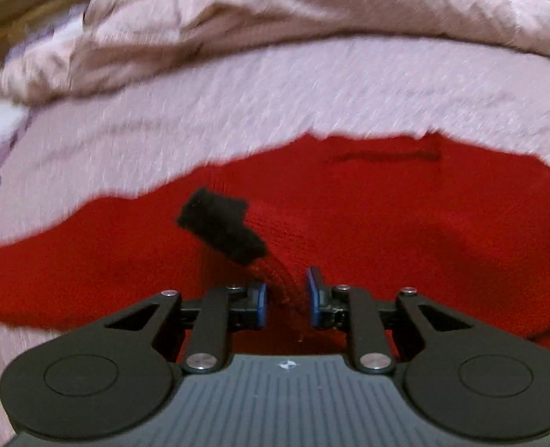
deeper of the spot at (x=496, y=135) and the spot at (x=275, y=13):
spot at (x=275, y=13)
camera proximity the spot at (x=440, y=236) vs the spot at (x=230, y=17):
spot at (x=440, y=236)
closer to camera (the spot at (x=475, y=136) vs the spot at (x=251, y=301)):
spot at (x=251, y=301)
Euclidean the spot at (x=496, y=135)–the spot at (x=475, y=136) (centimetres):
3.5
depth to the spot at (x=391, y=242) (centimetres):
20.9
